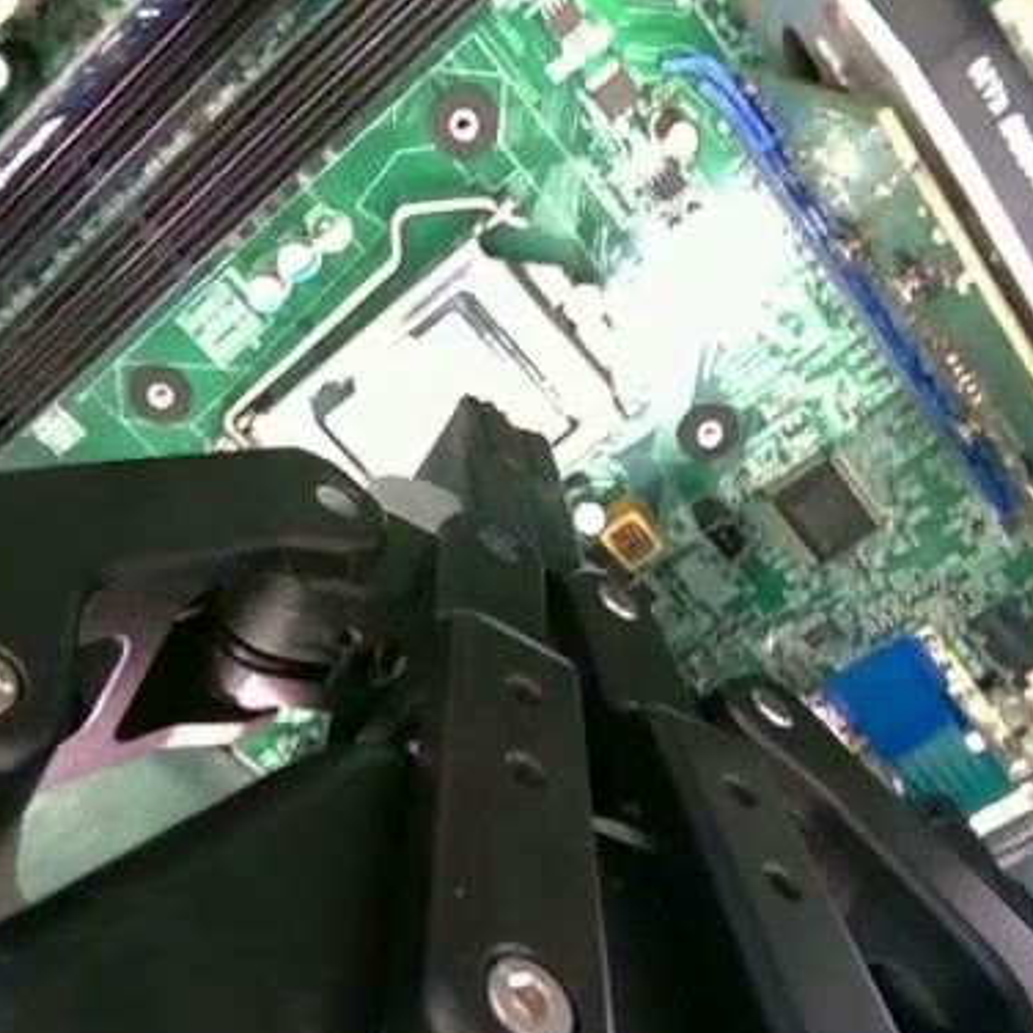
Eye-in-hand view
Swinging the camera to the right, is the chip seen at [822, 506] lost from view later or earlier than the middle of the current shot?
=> later
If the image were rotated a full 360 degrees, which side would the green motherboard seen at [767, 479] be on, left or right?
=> right
